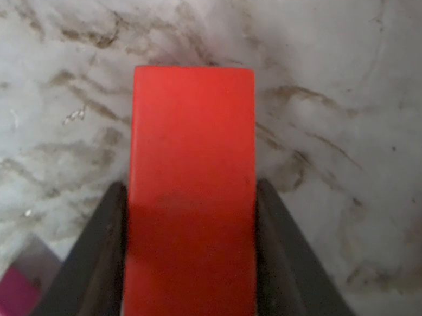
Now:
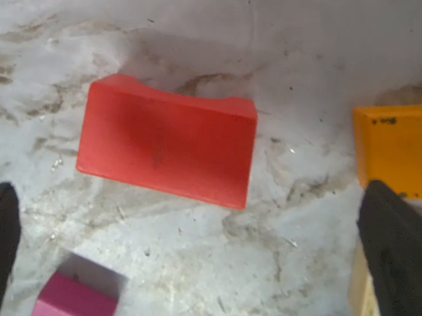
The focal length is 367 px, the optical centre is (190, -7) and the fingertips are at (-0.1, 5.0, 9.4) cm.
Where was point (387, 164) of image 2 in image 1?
out of view
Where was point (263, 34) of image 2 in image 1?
[384, 74]
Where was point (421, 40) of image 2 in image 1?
out of view
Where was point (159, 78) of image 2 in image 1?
[251, 68]
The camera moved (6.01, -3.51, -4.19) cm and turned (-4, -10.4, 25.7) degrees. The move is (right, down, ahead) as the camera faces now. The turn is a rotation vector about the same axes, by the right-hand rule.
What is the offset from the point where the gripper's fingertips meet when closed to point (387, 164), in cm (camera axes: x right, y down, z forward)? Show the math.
Same point in image 1: out of view, so can't triangulate
Depth ≈ 13.2 cm
Right of the camera ≈ 7.1 cm
Down from the camera ≈ 5.8 cm
From the fingertips = (right, down, depth) − fingertips = (7.1, 5.8, 13.2) − (-0.1, 5.0, 9.4) = (7.2, 0.8, 3.8) cm
Would the fingertips close on that exact spot? no
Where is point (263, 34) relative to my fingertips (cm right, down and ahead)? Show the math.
Same point in image 1: (384, 74)
Lens distortion: small
Without the rotation = (384, 74) rotated by (4, 10.4, -25.7) degrees = (489, -62)
Parallax in x = 489 − 263 = 226 px
Pixels from centre = 489 − 190 = 299 px
Depth = (focal length × move right − pixels from centre × move ahead) ÷ parallax = (367 × 6.01 − 299 × (-4.19)) ÷ 226 = (2205.67 − (-1252.81)) ÷ 226 = 3458.48 ÷ 226 = 15.3 cm
Right of the camera = (x − centre x) × depth ÷ focal length = (263 − 190) × 15.3 ÷ 367 = 3.0 cm
Down from the camera = (y − centre y) × depth ÷ focal length = (34 − (-7)) × 15.3 ÷ 367 = 1.7 cm
From the fingertips = (right, down, depth) − fingertips = (3.0, 1.7, 15.3) − (-0.1, 5.0, 9.4) = (3.1, -3.3, 5.9) cm
Would the fingertips close on that exact spot? no
